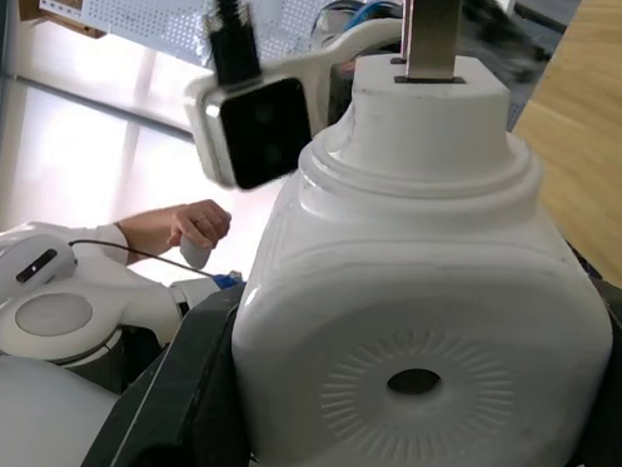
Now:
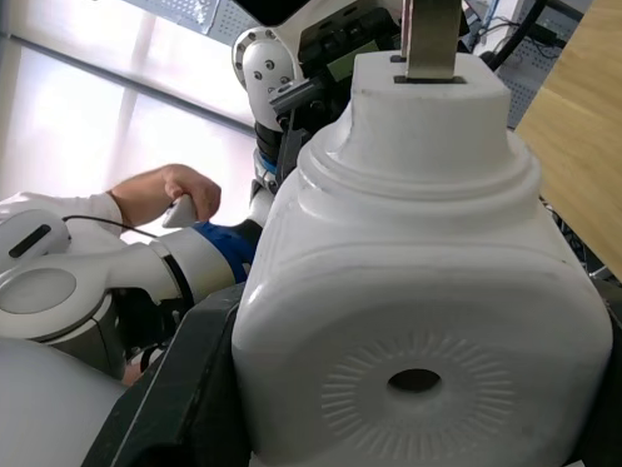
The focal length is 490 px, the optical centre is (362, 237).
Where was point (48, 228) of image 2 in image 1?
[54, 252]
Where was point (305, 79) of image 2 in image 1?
moved
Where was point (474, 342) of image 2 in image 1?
on the gripper
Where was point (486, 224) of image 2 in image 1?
moved
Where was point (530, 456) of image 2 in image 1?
on the gripper
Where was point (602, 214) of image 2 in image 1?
[592, 221]
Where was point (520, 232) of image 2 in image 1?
on the gripper
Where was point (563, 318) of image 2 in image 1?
on the gripper
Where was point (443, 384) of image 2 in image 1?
on the gripper
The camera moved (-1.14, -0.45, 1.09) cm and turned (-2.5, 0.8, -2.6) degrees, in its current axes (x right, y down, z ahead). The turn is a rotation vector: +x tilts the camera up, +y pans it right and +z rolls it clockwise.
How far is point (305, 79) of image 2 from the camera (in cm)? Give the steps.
Same point in image 1: it moved, so can't triangulate
Depth by eye ~ 19.8 cm
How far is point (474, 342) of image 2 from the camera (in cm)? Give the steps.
Same point in image 1: it moves with the camera, so can't triangulate
Depth by eye ~ 6.8 cm
